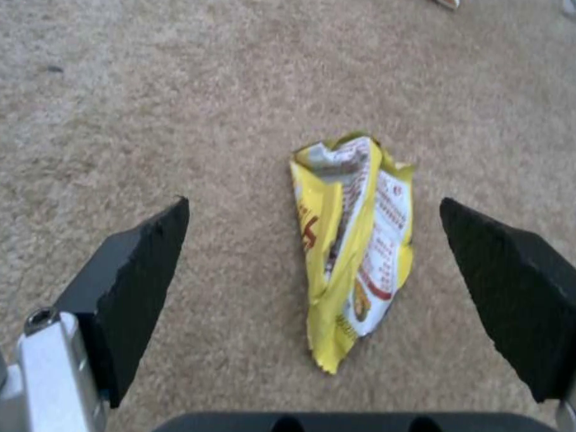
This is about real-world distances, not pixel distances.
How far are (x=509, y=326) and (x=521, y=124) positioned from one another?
0.27 metres

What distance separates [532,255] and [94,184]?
202 mm

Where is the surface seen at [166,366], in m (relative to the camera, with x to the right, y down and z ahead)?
(-0.055, 0.051, 0.140)

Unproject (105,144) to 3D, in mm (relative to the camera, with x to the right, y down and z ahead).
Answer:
(-113, -33, 189)

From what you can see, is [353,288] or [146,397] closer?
[146,397]

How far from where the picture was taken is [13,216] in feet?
0.52

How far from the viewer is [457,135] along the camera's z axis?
0.858 feet

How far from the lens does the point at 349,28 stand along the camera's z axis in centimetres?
31.0

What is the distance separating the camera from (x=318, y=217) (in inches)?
6.83

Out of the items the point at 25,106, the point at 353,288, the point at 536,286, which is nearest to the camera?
the point at 536,286

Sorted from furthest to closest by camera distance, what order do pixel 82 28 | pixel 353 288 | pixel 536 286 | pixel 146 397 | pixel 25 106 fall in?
pixel 82 28 → pixel 25 106 → pixel 353 288 → pixel 146 397 → pixel 536 286

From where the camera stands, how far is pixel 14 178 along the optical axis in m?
0.17

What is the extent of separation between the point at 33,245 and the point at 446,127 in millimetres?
296

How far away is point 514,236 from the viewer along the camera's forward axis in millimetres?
93

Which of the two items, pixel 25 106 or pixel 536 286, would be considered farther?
pixel 25 106

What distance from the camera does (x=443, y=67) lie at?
31.2 cm

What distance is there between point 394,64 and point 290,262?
0.21 m

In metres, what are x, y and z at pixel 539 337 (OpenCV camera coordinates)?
(0.067, 0.024, 0.080)

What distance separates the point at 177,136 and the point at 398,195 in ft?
0.48

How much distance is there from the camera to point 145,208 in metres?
0.17

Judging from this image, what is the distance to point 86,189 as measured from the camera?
17.3cm

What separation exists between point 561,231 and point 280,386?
0.23 m

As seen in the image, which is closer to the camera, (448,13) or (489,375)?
(489,375)
